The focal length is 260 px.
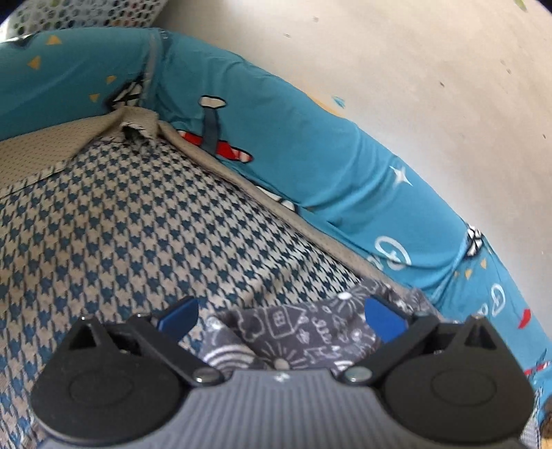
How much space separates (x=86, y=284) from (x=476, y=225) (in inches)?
25.90

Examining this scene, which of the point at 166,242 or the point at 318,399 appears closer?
the point at 318,399

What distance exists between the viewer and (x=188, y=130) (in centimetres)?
39.5

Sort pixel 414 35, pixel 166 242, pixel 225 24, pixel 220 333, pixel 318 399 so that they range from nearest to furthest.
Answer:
pixel 318 399 < pixel 220 333 < pixel 166 242 < pixel 414 35 < pixel 225 24

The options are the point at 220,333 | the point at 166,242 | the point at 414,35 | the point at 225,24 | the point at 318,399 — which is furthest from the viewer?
the point at 225,24

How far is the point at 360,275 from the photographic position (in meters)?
0.392

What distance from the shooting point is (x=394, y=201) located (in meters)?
0.385

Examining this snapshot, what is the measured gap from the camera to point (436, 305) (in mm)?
416

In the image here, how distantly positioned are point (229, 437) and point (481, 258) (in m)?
0.526

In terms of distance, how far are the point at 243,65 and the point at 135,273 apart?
35.9cm

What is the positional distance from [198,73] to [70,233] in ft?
1.075

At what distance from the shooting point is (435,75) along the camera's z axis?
1.097 feet

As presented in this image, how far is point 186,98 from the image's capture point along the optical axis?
0.377m

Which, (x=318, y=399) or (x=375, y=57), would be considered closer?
(x=318, y=399)

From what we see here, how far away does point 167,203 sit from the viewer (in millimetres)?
293

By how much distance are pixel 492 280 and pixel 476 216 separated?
14.2 cm

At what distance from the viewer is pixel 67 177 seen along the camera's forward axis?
0.737ft

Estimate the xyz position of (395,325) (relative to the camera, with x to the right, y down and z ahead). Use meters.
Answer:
(0.049, 0.038, 0.098)

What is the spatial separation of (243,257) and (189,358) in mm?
241

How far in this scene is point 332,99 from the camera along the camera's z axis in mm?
417

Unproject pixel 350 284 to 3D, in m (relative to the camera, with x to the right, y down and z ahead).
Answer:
(0.102, 0.069, 0.372)

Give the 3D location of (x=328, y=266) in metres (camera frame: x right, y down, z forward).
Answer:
(0.068, 0.042, 0.373)

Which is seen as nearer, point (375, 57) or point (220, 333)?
point (220, 333)
